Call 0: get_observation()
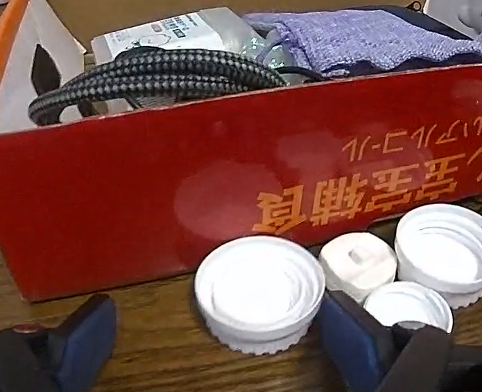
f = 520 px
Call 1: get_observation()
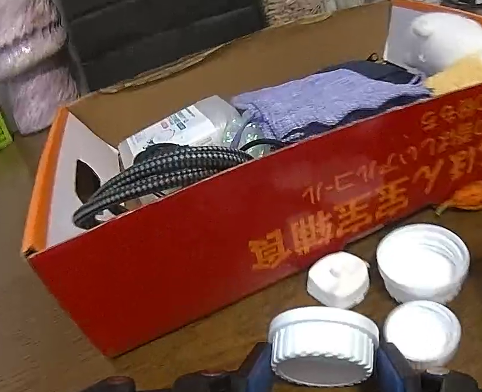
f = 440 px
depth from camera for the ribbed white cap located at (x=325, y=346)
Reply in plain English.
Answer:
Maybe 13 centimetres.
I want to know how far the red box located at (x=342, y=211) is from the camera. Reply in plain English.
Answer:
Approximately 20 centimetres.
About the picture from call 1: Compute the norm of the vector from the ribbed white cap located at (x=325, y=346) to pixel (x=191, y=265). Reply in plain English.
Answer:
My estimate is 8 centimetres.
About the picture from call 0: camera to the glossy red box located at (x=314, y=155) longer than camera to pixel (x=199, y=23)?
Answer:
no
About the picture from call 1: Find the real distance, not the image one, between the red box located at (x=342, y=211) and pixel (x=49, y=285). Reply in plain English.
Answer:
Approximately 13 centimetres.
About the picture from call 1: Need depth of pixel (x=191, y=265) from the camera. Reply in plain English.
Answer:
Maybe 19 centimetres.
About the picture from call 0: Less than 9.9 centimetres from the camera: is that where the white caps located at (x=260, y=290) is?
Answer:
no
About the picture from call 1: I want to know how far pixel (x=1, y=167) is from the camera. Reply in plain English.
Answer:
Pixel (x=1, y=167) sits about 52 centimetres away.
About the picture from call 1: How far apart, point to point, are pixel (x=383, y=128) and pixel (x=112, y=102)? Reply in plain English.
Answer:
My estimate is 26 centimetres.
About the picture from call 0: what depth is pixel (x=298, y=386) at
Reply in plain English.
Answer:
I'd estimate 15 centimetres.
